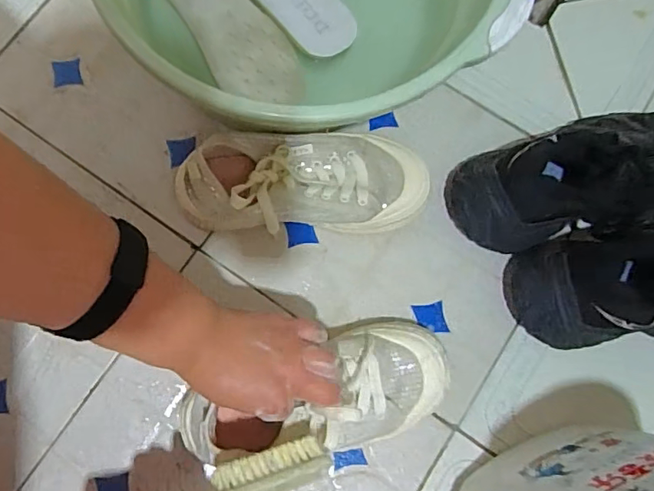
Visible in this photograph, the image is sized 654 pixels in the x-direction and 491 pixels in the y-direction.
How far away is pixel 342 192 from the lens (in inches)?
19.24

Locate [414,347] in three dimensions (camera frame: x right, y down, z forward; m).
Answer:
(0.074, 0.090, 0.472)

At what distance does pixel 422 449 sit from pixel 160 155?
0.387 meters

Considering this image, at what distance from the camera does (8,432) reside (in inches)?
17.45

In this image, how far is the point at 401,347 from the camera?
471 mm

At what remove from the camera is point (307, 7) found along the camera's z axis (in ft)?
1.624

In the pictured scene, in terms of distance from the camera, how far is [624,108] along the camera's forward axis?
23.54 inches

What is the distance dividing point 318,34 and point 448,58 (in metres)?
0.139

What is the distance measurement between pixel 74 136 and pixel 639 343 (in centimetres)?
60.2

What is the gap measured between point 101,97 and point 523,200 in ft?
1.406

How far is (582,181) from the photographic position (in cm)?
48.5

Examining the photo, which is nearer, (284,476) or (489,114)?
(284,476)

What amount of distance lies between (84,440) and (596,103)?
2.049 feet

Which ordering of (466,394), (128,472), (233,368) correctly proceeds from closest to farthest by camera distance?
(233,368), (128,472), (466,394)

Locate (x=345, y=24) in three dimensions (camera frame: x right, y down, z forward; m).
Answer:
(0.016, -0.209, 0.490)

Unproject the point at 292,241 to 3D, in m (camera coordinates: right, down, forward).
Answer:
(-0.037, -0.004, 0.522)

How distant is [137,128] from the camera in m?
0.518

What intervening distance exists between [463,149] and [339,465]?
341mm

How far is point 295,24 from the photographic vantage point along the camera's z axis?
49.4 centimetres

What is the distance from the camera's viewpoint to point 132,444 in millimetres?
463

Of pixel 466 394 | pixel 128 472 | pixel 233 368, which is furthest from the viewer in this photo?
pixel 466 394

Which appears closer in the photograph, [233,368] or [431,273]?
[233,368]
